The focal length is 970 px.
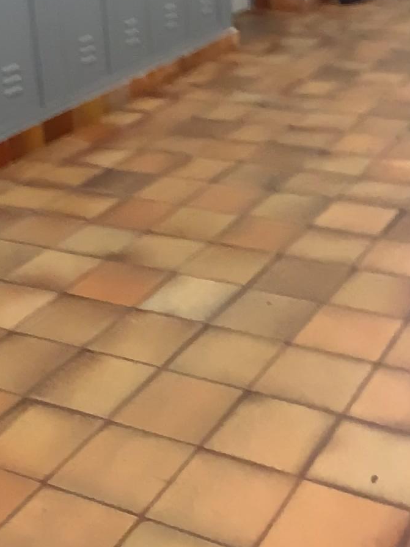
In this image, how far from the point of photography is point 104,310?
9.50 feet

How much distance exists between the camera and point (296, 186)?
12.3 feet

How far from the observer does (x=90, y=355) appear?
2667mm

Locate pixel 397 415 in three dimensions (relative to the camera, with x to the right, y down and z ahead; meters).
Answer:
(0.45, 0.33, 2.36)

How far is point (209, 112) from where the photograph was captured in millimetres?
4696

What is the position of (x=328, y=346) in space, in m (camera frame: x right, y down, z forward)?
(0.33, 0.19, 2.66)

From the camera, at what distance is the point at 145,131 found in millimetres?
4443

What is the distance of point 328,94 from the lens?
488 cm

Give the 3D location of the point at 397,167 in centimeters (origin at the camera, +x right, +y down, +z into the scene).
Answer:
(77, -42, 390)

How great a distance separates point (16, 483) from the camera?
2167 millimetres

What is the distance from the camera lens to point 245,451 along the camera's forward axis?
7.39 ft

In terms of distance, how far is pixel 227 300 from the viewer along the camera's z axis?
2916mm
